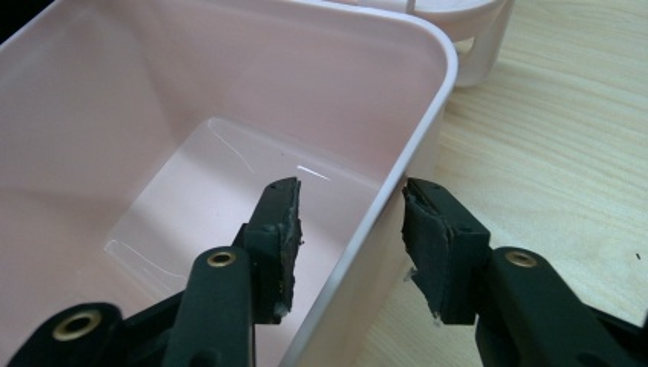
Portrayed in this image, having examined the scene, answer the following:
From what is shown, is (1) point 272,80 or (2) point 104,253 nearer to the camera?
(1) point 272,80

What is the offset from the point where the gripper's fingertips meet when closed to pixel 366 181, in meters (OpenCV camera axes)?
(0.020, -0.008, 0.114)

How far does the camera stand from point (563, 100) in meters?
0.229

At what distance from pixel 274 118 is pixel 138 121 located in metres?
0.097

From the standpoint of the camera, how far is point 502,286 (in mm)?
63

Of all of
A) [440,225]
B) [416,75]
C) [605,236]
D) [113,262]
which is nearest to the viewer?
[440,225]

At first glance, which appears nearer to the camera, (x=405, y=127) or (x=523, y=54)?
(x=405, y=127)

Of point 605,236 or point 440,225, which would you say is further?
point 605,236

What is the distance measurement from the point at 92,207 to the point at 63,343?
0.217m

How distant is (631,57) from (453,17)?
6.25 inches

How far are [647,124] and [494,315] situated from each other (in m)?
0.229

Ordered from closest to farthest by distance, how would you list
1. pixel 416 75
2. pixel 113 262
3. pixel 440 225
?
pixel 440 225
pixel 416 75
pixel 113 262

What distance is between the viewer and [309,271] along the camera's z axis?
20.8 cm

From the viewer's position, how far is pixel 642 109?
21.3 cm

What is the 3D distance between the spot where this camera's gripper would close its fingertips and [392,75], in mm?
76

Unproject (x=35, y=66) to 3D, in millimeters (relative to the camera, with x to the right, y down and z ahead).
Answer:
(-160, -65, 183)

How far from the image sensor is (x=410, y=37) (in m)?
0.128

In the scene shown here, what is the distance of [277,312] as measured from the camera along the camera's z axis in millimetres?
76

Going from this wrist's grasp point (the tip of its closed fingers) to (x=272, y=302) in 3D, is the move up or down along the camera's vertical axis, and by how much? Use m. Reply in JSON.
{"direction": "down", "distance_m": 0.021}

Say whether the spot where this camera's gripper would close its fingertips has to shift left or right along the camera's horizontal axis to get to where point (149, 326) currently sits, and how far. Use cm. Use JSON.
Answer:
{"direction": "left", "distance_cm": 4.2}

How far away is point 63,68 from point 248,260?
20.1 centimetres

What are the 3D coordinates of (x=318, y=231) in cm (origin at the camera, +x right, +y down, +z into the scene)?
(-0.3, 3.2, 21.9)

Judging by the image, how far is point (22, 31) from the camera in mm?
177

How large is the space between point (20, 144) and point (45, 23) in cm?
6.9

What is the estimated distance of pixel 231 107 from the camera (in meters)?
0.264

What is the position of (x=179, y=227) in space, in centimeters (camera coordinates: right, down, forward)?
(-10.4, 3.2, 23.9)

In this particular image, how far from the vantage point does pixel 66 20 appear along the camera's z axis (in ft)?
0.617
